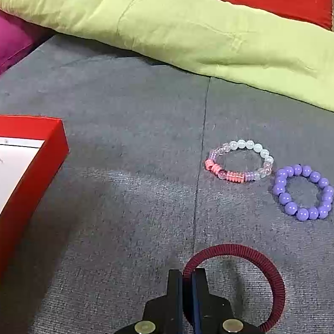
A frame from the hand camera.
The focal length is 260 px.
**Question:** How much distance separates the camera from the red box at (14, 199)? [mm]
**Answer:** approx. 125 mm

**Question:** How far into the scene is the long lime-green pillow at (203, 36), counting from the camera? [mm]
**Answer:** approx. 302 mm

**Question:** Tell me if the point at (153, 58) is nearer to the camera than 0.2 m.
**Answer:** no

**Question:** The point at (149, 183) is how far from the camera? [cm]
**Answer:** approx. 18 cm

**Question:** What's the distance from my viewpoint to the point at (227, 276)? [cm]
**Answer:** approx. 13 cm

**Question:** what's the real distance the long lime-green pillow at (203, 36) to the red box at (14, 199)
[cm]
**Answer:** approx. 29 cm

